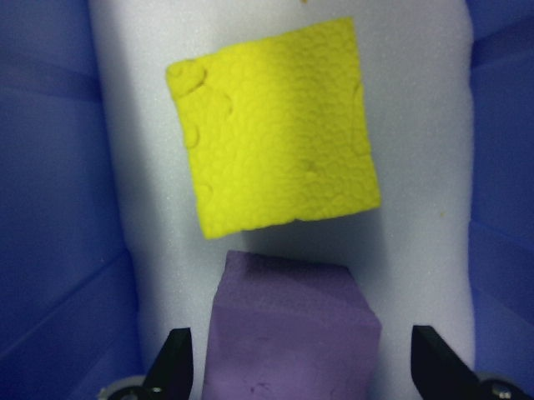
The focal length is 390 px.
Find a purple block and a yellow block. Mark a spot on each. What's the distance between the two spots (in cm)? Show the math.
Purple block: pixel (291, 328), depth ≈ 13.6 cm
Yellow block: pixel (279, 162), depth ≈ 12.1 cm
Difference across the image ≈ 5.7 cm
Depth difference = 13.6 − 12.1 = 1.5 cm
Straight-line distance = √(difference across the image² + depth difference²) = √(5.7² + 1.5²) = 5.9 cm
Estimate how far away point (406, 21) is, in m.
0.169
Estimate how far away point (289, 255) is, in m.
0.190
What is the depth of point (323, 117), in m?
0.118
